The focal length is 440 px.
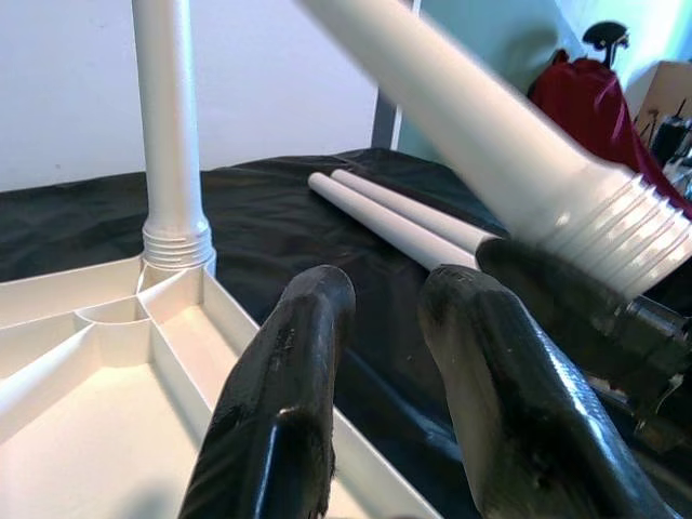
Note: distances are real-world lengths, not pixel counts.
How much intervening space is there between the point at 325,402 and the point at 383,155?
0.832 metres

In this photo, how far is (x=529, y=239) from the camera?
0.180 metres

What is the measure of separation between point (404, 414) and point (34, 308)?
0.840 ft

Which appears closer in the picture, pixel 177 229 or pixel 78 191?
pixel 177 229

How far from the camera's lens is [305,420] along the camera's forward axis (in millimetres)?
59

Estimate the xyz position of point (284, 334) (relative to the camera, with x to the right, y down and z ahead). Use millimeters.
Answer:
(-11, 12, 70)

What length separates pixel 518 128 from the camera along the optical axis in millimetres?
185

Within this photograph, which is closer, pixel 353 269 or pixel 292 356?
pixel 292 356

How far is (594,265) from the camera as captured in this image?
0.161 metres

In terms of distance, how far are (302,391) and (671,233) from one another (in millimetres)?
154

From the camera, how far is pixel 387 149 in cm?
90.5

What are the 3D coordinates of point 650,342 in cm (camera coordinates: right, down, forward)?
(10.3, 2.9, 15.0)

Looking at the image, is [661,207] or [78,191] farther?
[78,191]

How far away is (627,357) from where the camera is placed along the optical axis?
156 mm

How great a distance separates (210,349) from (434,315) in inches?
9.11

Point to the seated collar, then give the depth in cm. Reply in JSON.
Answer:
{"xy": [176, 243], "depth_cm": 33.5}

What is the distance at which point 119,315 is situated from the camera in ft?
0.972

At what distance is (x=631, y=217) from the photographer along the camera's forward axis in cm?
15.9
